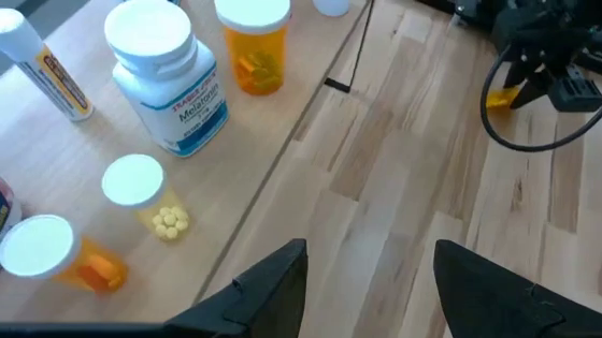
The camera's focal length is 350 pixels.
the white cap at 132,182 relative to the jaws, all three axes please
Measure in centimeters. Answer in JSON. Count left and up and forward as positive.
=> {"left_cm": 10.9, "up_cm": 0.6, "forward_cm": 5.6}
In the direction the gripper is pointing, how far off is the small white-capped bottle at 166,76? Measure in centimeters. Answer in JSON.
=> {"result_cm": 8.9}
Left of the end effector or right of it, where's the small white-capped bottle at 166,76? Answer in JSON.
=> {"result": "left"}
